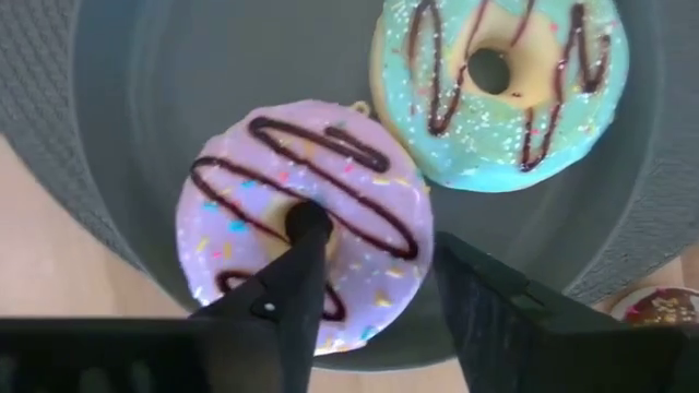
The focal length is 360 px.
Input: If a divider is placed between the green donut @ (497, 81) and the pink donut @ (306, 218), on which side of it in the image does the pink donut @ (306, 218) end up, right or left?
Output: left
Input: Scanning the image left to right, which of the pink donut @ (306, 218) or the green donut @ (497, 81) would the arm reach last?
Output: the green donut
